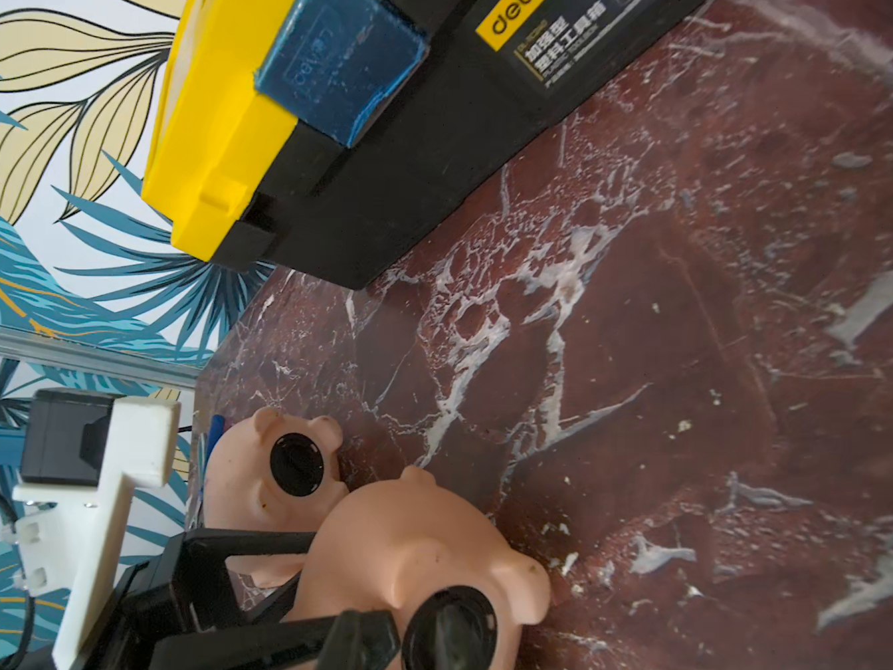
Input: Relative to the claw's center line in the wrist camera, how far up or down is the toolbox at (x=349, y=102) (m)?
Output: up: 0.102
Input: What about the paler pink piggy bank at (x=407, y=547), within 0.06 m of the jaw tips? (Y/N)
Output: N
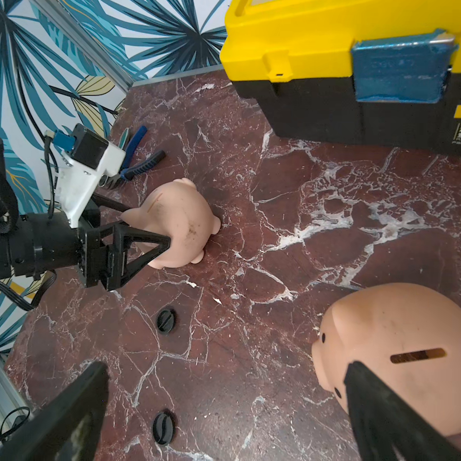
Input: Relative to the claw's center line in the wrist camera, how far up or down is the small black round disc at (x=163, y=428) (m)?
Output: down: 0.286
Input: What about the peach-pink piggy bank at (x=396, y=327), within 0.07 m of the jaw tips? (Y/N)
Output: N
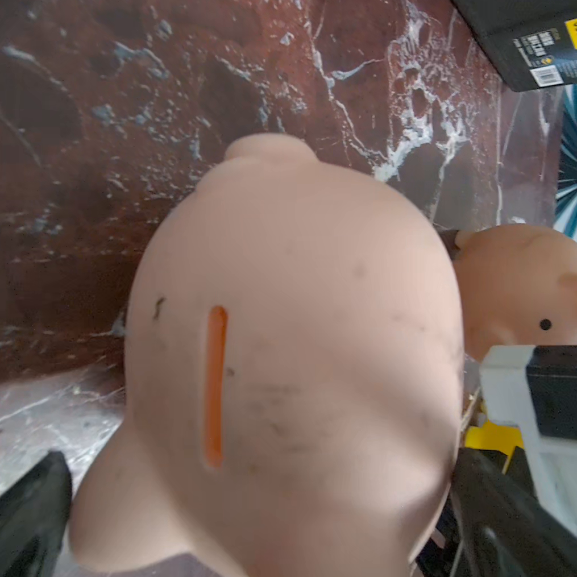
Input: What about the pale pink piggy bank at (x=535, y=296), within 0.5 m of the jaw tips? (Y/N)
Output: Y
